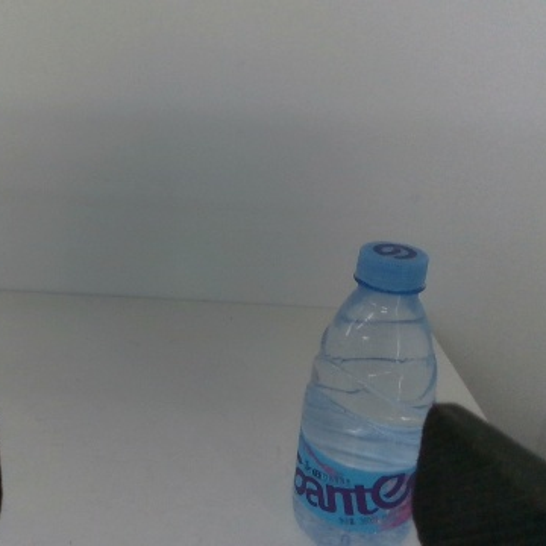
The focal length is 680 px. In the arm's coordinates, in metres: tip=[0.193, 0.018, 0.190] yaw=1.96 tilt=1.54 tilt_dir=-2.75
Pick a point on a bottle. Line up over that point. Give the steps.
Bottle: at (366, 410)
Spot straight below the gripper: below the image
Error right in the image ≈ 0.093 m
Error up in the image ≈ 0.184 m
Image right, in the arm's axes = (cos(yaw), sin(yaw)) = (cos(1.96), sin(1.96)) = (-0.379, 0.925)
Image up, in the arm's axes = (-sin(yaw), cos(yaw)) = (-0.925, -0.379)
Move = error right * image right + error up * image up = 0.093 * (-0.379, 0.925) + 0.184 * (-0.925, -0.379) = (-0.205, 0.016) m
Goal = tip + move = (0.193, 0.018) + (-0.205, 0.016) = (-0.012, 0.034) m
Length of the move = sqrt((-0.205)^2 + 0.016^2) = 0.206 m
Lined up to begin with (within 0.02 m)? 0.206 >= 0.02, so no
